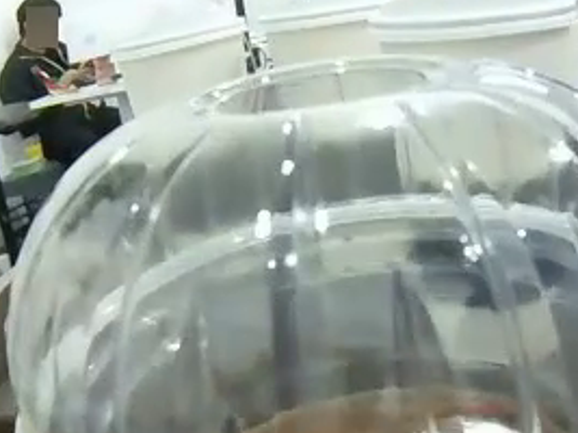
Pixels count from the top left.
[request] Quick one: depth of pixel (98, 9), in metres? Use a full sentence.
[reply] The range from the camera to pixel (98, 9) is 2.093 metres.
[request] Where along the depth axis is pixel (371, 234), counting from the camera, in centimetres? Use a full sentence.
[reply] The depth of pixel (371, 234) is 8.6 centimetres.
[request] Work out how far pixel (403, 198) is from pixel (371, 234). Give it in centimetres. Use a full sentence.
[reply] Pixel (403, 198) and pixel (371, 234) are 0.6 centimetres apart.
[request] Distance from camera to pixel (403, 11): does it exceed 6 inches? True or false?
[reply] true
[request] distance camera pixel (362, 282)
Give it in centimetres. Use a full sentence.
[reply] Pixel (362, 282) appears at a camera distance of 8.4 centimetres.
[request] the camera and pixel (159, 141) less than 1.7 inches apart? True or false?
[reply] false
